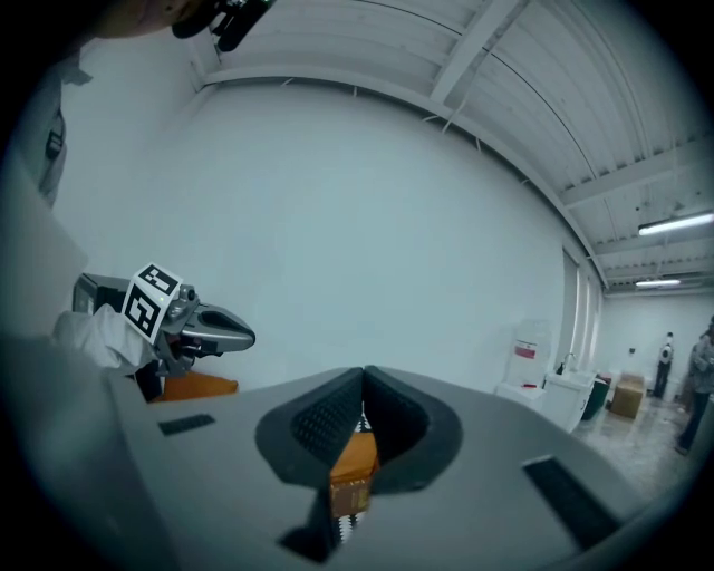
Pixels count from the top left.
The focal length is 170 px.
Which would the camera see as farther away: the spot at (509, 289) or the spot at (293, 160)?
Answer: spot at (509, 289)
Which would the camera see as farther away: the spot at (493, 207) or the spot at (372, 243)?
Answer: spot at (493, 207)
Which would the camera see as farther away: the spot at (321, 214) or the spot at (460, 189)?
Answer: spot at (460, 189)
